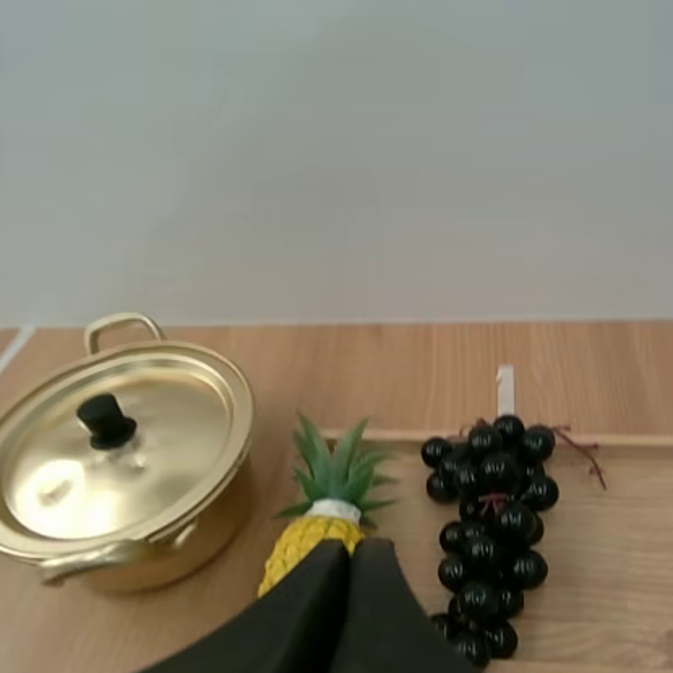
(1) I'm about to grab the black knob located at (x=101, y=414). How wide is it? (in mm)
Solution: 21 mm.
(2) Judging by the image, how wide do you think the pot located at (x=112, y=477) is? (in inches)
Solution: 6.4 in.
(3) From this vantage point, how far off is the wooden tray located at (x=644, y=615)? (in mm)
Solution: 338 mm.
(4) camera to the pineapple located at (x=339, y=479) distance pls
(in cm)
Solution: 36.3 cm.
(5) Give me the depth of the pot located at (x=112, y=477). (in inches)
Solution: 14.0 in.
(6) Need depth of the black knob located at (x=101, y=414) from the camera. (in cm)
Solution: 35.7 cm.
